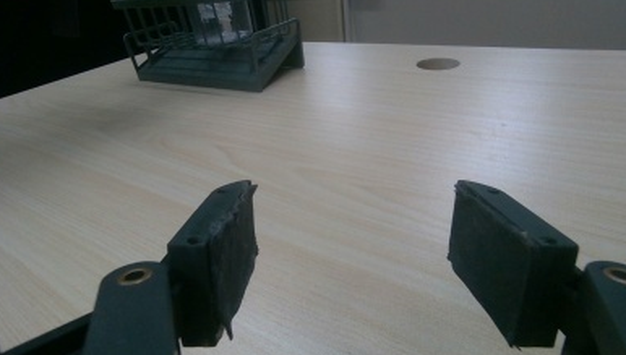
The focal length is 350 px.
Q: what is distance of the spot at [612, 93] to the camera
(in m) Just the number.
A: 0.299
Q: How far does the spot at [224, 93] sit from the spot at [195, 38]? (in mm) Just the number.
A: 117
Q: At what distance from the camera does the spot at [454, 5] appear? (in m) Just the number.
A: 1.422
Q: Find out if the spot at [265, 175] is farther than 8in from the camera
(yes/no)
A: Yes
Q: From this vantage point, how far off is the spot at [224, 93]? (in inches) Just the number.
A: 16.3
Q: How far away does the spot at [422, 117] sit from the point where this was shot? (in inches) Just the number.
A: 11.9
